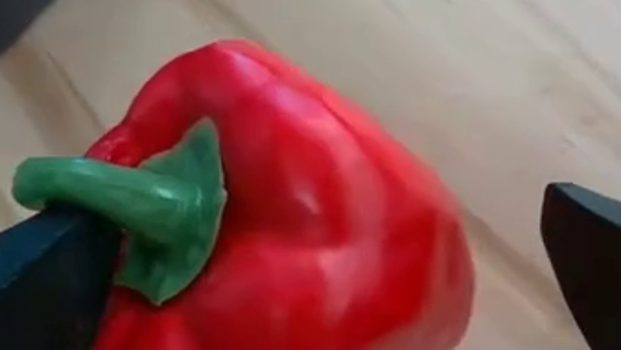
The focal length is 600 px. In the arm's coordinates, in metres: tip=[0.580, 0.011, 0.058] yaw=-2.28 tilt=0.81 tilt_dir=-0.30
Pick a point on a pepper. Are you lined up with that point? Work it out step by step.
Pepper: at (277, 245)
Going straight down, the gripper lands at: (347, 222)
Offset right in the image ~ -0.004 m
Offset up in the image ~ -0.007 m
Image right, in the arm's axes = (cos(yaw), sin(yaw)) = (cos(-2.28), sin(-2.28)) = (-0.651, -0.759)
Image up, in the arm's axes = (-sin(yaw), cos(yaw)) = (0.759, -0.651)
Move = offset right * image right + offset up * image up = -0.004 * (-0.651, -0.759) + (-0.007) * (0.759, -0.651) = (-0.003, 0.008) m
Target = tip + move = (0.580, 0.011) + (-0.003, 0.008) = (0.577, 0.019) m
Length of the move = sqrt((-0.003)**2 + 0.008**2) = 0.009 m
Lined up (within 0.02 m)? 0.009 < 0.02, so yes
